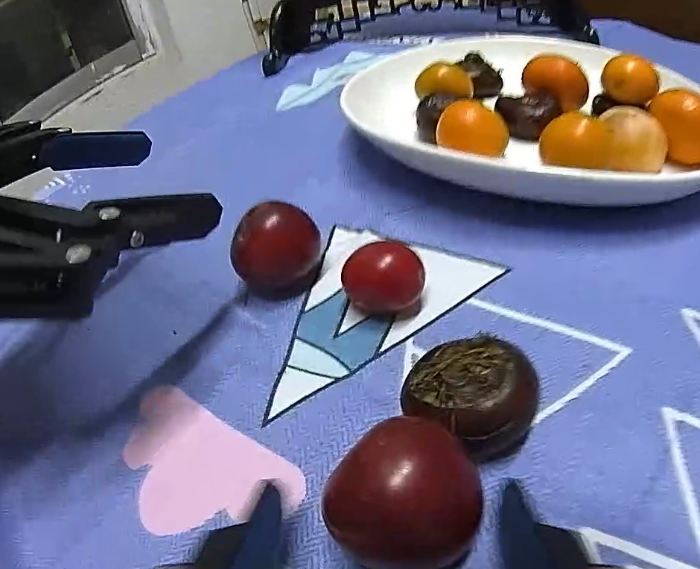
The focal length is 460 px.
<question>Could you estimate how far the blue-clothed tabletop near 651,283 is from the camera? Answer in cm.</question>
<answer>16.2</answer>
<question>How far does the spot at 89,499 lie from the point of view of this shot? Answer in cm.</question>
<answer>14.3</answer>
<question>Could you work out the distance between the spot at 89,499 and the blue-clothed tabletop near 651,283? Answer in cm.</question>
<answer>24.3</answer>
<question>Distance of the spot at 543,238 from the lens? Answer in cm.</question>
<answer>19.4</answer>
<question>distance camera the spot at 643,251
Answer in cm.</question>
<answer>17.6</answer>
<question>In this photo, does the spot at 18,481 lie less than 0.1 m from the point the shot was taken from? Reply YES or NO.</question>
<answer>NO</answer>
